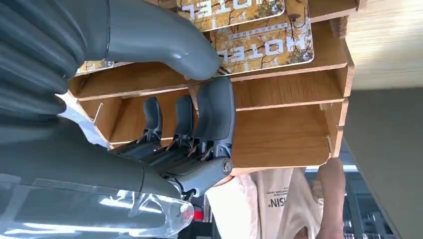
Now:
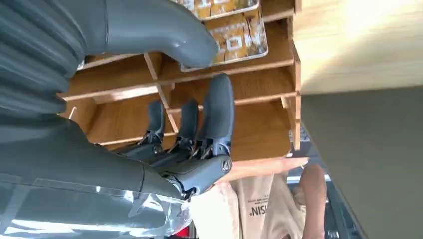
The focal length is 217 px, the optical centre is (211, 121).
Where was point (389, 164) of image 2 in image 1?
out of view
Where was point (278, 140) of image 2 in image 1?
[313, 146]
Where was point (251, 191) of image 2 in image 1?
[270, 183]
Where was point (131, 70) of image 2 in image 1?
[160, 71]
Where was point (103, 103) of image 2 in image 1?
[128, 102]
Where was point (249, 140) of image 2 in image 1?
[281, 145]
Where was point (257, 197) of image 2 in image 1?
[276, 189]
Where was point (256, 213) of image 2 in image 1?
[274, 205]
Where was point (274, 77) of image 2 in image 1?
[317, 81]
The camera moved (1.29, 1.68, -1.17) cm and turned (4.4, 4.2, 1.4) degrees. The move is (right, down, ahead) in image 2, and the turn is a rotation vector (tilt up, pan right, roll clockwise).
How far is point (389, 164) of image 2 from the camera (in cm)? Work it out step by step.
Match in image 1: out of view, so can't triangulate
Estimated depth ≈ 20.7 cm
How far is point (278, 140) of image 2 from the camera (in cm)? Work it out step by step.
Match in image 1: (313, 146)
Lens distortion: small
Without the rotation = (313, 146) rotated by (-4.4, -4.2, -1.4) degrees = (296, 160)
Shift in y = 160 - 140 = 20 px
Pixels from centre = 160 - 121 = 39 px
Depth = (focal length × move down - pixels from centre × move ahead) / shift = (217 × 1.68 - 39 × (-1.17)) / 20 = (364.56 - (-45.63)) / 20 = 410.19 / 20 = 20.5 cm
